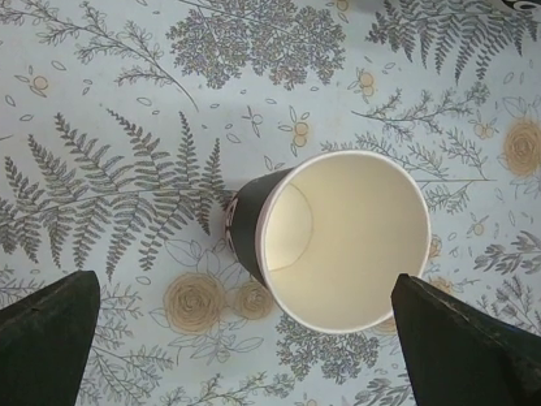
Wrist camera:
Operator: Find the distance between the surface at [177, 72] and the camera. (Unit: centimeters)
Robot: 31.4 centimeters.
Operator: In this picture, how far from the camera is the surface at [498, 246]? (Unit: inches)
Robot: 16.3 inches.
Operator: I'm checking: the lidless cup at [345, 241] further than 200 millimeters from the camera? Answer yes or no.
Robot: Yes.
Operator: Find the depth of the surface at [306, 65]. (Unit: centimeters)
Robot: 34.5 centimeters.
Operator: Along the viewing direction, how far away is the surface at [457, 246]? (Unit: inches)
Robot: 15.7 inches.
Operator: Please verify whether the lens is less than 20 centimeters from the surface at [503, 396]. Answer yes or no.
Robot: Yes.
